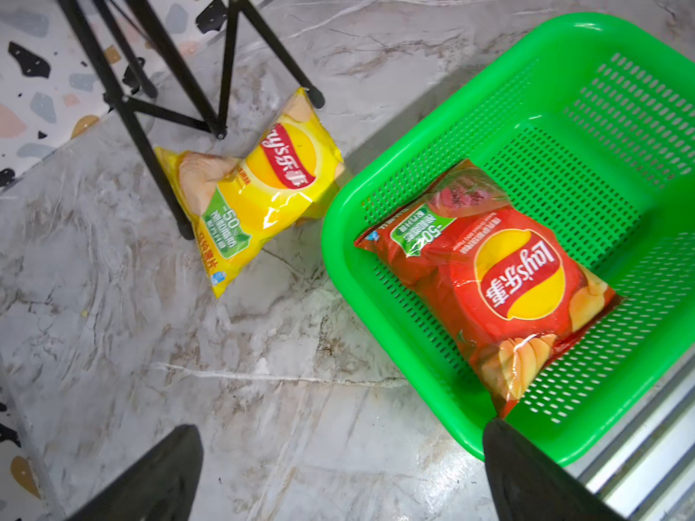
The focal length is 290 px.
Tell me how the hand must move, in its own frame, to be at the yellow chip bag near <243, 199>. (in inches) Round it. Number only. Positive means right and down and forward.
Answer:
-4, -1, 9
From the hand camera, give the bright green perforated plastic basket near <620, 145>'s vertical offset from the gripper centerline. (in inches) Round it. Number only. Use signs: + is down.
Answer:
-2
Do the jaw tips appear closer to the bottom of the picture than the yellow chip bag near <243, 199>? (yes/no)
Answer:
yes
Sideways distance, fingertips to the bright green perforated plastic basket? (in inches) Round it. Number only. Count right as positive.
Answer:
12
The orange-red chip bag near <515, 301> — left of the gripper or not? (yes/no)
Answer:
no
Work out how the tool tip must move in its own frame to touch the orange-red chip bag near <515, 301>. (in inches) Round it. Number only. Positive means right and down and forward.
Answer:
6, 2, 6
